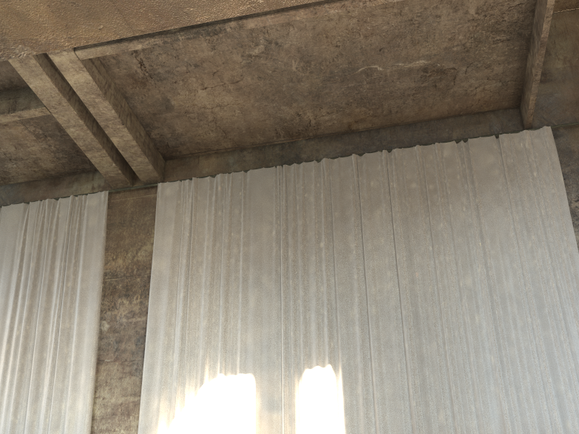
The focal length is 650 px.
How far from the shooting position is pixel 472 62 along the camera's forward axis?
11.9 meters

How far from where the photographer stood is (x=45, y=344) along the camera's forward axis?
1223cm

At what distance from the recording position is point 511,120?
12.7 m

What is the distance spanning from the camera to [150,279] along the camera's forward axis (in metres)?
12.6

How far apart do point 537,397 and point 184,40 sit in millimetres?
7797

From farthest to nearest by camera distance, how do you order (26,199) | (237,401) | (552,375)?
1. (26,199)
2. (237,401)
3. (552,375)

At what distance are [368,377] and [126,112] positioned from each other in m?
6.55

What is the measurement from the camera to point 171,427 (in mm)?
10754

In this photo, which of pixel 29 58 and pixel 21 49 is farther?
pixel 29 58

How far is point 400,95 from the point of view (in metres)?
12.5

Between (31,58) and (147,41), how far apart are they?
1920 millimetres

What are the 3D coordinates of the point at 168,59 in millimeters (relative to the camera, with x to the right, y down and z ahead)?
(-2055, -2648, 11693)

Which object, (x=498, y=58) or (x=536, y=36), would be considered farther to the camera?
(x=498, y=58)

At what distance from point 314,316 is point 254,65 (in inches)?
177

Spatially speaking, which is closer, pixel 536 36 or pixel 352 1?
pixel 352 1

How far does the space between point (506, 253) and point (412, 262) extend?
5.23 feet

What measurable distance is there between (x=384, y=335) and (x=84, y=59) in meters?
6.69

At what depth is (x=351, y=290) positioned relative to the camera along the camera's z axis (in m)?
11.4

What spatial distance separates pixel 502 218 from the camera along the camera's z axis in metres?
11.5

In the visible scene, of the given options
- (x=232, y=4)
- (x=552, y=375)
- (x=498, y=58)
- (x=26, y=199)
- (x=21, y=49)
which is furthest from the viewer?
(x=26, y=199)

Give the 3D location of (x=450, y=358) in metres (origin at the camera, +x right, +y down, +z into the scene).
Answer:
(2.64, 2.30, 10.37)

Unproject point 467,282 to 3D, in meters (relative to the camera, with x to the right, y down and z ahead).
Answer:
(3.05, 1.10, 11.03)

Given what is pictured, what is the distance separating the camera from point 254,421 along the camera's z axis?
1052 cm
